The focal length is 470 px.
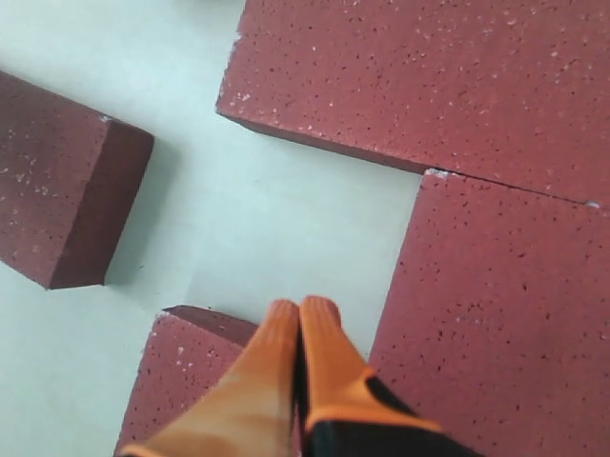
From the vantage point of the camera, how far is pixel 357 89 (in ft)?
0.803

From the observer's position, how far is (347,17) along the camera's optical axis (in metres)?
0.250

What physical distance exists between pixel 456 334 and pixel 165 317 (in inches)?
6.21

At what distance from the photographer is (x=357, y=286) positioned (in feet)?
0.923

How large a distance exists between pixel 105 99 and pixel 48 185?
0.087 metres

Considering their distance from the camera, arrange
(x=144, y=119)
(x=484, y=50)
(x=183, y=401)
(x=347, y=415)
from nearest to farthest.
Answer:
(x=347, y=415), (x=484, y=50), (x=183, y=401), (x=144, y=119)

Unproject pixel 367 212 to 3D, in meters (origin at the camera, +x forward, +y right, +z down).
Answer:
(0.284, 0.039, 0.002)

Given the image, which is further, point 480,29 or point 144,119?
point 144,119

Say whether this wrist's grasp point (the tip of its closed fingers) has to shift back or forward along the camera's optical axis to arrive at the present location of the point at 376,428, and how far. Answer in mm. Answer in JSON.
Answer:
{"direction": "back", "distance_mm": 55}

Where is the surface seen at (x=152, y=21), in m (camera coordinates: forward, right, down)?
(0.353, -0.112, -0.141)

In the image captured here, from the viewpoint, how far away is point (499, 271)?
0.211 metres

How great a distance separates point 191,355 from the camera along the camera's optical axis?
0.263 meters

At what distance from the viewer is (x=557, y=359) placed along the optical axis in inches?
7.88

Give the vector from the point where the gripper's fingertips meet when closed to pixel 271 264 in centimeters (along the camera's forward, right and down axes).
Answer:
(18.2, -2.0, 0.3)

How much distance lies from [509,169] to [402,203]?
7.3 cm

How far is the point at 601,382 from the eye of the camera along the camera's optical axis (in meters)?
0.194

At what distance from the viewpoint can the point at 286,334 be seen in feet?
0.312

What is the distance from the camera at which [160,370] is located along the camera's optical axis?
0.267 meters

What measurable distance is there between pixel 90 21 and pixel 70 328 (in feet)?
0.785

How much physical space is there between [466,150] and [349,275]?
10.4 cm

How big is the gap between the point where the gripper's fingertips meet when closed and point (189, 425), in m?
0.057

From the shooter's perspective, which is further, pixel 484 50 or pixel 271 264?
pixel 271 264

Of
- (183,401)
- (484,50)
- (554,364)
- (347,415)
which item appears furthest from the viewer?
(183,401)

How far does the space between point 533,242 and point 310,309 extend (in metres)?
0.142

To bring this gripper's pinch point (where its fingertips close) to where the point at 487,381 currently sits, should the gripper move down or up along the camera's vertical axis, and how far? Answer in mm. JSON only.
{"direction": "down", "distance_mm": 44}

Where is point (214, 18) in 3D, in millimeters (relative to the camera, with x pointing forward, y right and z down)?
(335, -63, -135)

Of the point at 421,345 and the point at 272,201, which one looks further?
the point at 272,201
